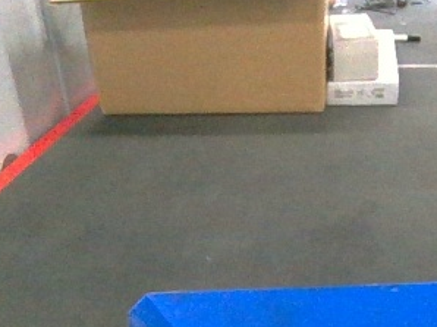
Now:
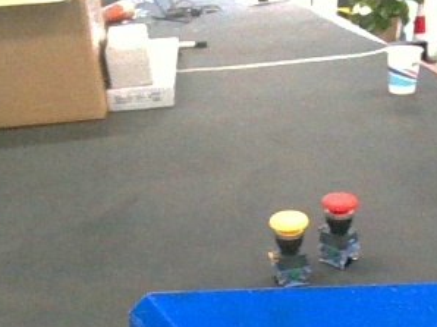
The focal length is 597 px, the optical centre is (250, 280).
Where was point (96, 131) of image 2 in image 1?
[316, 125]
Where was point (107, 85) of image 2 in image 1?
[329, 77]
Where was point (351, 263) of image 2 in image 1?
out of view
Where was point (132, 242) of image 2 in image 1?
[378, 257]
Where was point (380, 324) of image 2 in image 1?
on the gripper
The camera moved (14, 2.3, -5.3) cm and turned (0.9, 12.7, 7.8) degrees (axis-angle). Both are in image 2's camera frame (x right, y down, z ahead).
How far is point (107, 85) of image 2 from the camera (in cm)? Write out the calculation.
Same point in image 1: (329, 77)
Lens distortion: small
With the camera's turn undone = (329, 77) rotated by (-0.9, -12.7, -7.8) degrees = (169, 88)
Shift in x = 169 − 107 = 62 px
Pixels from centre = 169 − 250 = -81 px
Depth = (focal length × move right − pixels from centre × move ahead) ÷ shift = (597 × 14 − (-81) × (-5.3)) ÷ 62 = (8358 − 429.3) ÷ 62 = 7928.7 ÷ 62 = 127.9 cm
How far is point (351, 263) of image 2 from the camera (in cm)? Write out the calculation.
Same point in image 1: out of view, so can't triangulate
Estimated depth ≈ 68.2 cm
